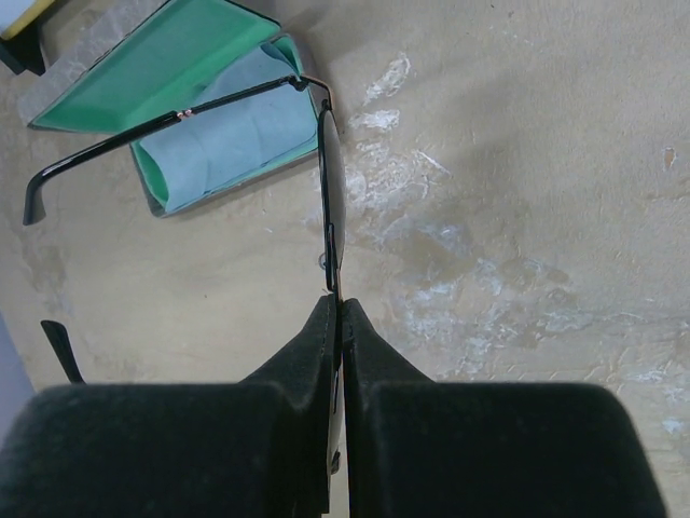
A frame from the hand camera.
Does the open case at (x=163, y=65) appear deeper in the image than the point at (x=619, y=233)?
yes
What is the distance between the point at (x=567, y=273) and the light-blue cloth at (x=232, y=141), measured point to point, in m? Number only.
0.216
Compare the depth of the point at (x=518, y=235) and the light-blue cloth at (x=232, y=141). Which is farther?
light-blue cloth at (x=232, y=141)
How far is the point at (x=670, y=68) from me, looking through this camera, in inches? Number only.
6.8
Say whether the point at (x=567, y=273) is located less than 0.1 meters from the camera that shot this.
no
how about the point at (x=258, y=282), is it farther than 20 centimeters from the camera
yes
